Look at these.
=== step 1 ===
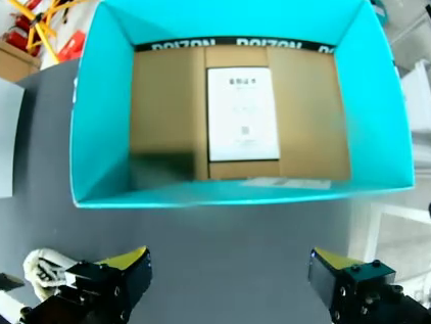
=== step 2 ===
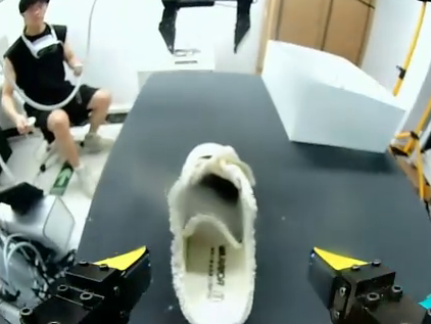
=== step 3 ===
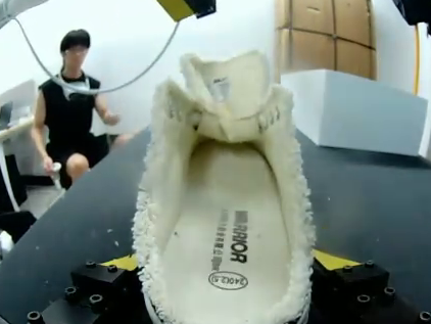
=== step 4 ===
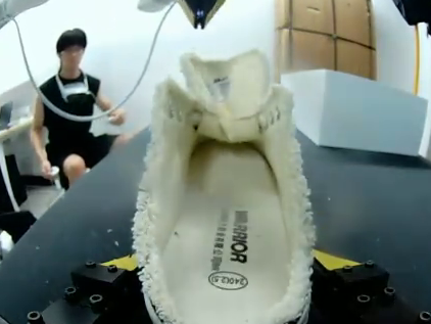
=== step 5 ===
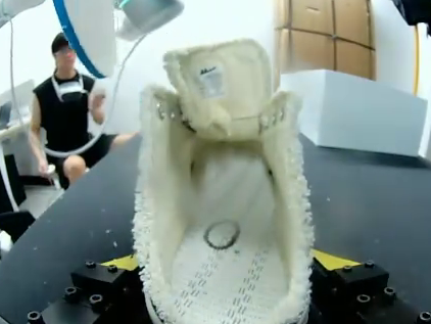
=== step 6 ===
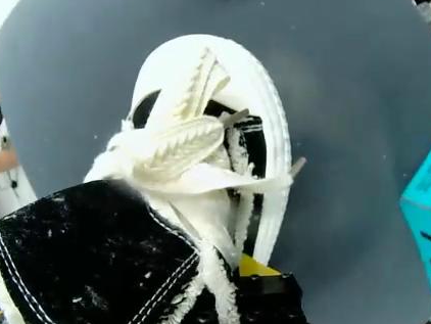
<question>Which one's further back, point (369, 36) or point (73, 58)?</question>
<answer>Comparing point (369, 36) with point (73, 58), the object at greater depth is point (73, 58).</answer>
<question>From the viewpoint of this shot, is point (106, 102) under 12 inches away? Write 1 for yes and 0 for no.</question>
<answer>1</answer>
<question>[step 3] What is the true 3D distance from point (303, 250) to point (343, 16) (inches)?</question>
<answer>Measured point to point, point (303, 250) and point (343, 16) are 71.4 inches apart.</answer>
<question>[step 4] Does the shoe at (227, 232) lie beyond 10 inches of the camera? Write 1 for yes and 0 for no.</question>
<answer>0</answer>
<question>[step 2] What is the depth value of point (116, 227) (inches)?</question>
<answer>Point (116, 227) is at a depth of 10.6 inches.</answer>
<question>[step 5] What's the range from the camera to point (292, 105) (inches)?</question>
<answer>Point (292, 105) appears at a camera distance of 4.5 inches.</answer>
